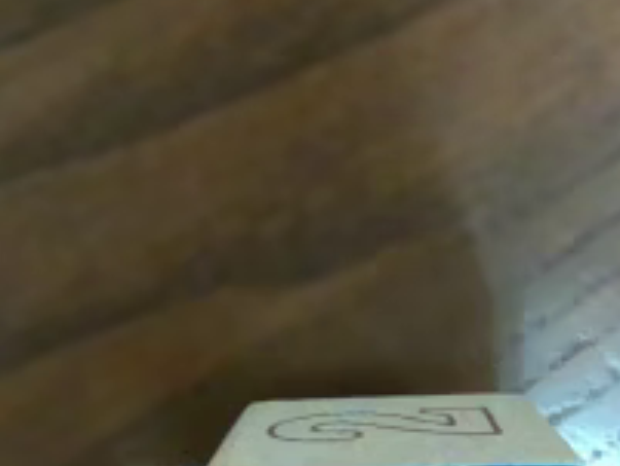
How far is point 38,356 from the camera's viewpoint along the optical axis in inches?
4.19

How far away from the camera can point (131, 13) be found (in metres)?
0.10

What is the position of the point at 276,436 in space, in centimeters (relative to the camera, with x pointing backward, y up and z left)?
(-9.1, -1.8, 0.3)

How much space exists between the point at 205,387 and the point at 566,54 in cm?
5.1

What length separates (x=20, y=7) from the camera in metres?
0.10

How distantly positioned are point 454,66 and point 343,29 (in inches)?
0.46

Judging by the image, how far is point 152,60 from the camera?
0.327 ft

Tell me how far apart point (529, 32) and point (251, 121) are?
0.096 feet

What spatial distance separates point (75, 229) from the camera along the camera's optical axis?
103mm

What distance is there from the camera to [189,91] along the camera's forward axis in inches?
3.95

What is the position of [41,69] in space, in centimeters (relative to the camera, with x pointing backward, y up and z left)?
(-10.0, 1.6, 2.6)

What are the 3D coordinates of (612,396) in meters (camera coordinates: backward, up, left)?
(-0.108, -0.018, -0.033)

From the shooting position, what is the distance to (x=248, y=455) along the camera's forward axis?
8.6cm

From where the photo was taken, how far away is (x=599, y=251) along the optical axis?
0.342 feet

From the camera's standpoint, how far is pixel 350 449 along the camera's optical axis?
0.278 feet
